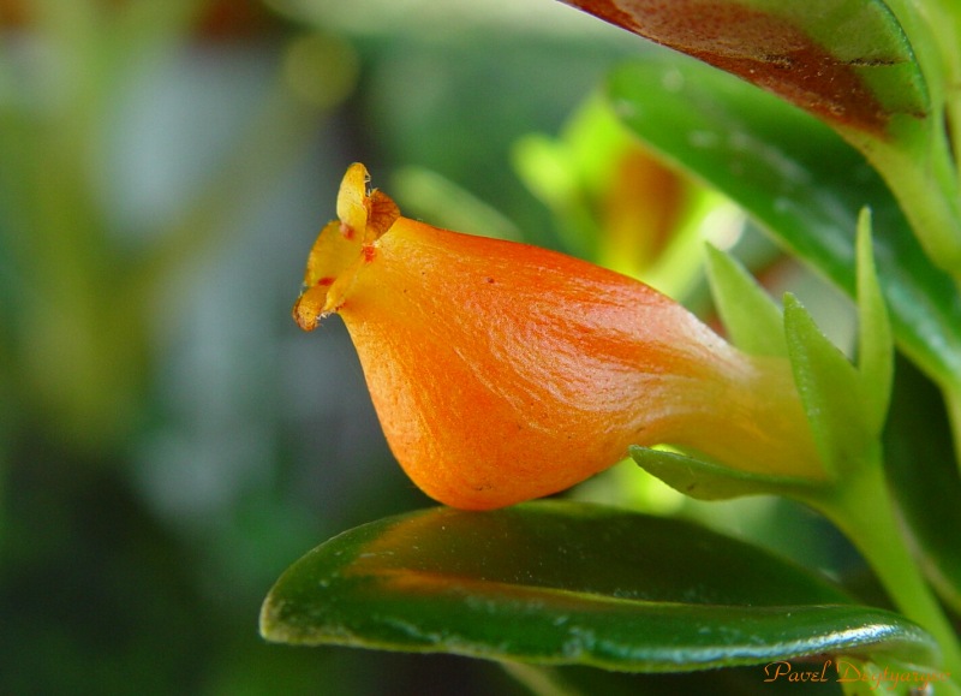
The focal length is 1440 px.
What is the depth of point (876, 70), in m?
0.061
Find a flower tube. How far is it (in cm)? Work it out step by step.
Location: (535, 360)
Edge pixels: (304, 287), (816, 457)
Span in the image = √((816 − 304)² + (457 − 287)²) = 539 px
Actual span ≈ 2.3 cm
Depth = focal length × actual span ÷ span in the image = 1440 × 2.3 ÷ 539 = 6.1 cm
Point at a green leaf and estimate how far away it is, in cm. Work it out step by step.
Location: (573, 593)
Edge pixels: (280, 578), (933, 646)
Span in the image = √((933 − 280)² + (646 − 578)²) = 657 px
Actual span ≈ 2.6 cm
Depth = focal length × actual span ÷ span in the image = 1440 × 2.6 ÷ 657 = 5.7 cm
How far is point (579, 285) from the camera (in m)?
0.062
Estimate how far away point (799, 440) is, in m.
0.067
